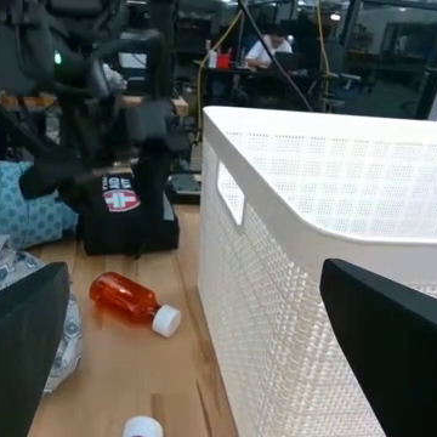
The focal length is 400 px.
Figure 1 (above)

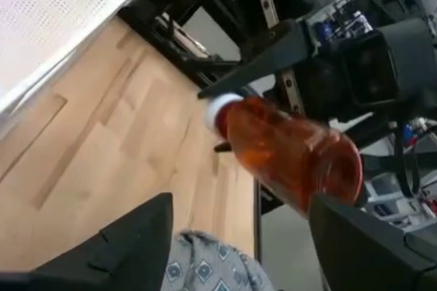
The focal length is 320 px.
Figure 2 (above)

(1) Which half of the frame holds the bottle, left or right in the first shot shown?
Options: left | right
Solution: left
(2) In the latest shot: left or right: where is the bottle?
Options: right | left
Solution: right
